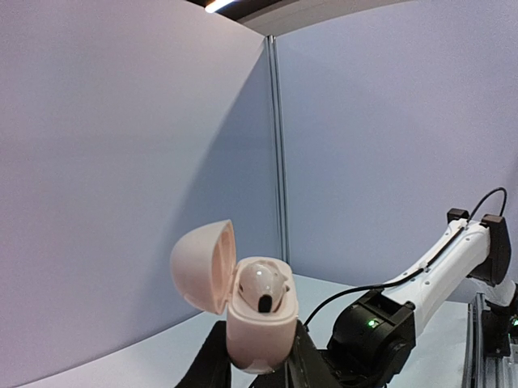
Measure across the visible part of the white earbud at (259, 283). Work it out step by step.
Real size ~ 1.3 cm
Endpoints: (240, 275), (283, 295)
Size in pixels = sqrt((283 - 240)**2 + (295 - 275)**2) = 47 px
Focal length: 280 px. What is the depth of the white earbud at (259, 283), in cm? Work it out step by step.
Distance from the camera = focal length * real size / size in pixels = 280 * 1.3 / 47 = 7.7 cm
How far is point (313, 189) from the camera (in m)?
0.987
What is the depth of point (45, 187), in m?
0.449
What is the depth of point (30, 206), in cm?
42.2
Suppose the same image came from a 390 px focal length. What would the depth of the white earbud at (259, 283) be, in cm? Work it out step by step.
Distance from the camera = focal length * real size / size in pixels = 390 * 1.3 / 47 = 10.8 cm
